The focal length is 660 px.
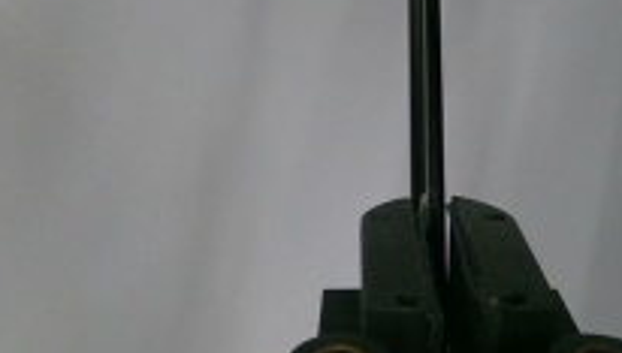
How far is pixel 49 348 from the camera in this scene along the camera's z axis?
191 millimetres

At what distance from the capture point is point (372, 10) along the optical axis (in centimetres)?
21.4

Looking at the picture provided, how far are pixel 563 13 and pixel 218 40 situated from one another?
11.1cm

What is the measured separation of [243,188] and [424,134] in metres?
0.106

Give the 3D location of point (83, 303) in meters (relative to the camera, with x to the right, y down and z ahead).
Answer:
(-0.066, 0.037, 0.194)

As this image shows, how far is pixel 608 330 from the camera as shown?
0.180 metres

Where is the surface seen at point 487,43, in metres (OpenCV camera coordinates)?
(0.057, -0.042, 0.208)

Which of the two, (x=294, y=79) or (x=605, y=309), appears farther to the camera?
(x=294, y=79)

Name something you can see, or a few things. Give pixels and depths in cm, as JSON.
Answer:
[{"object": "thin black stick", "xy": [421, 37], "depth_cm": 10.5}]

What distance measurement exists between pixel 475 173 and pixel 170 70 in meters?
0.100

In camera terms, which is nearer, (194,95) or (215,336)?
(215,336)

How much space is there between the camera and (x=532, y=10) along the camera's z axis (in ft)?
0.689

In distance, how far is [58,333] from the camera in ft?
0.629

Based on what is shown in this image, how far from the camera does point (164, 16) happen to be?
0.219 m

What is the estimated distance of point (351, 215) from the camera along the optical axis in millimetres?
195

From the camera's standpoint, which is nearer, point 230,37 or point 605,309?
point 605,309

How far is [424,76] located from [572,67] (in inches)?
4.74

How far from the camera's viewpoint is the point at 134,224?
0.199m
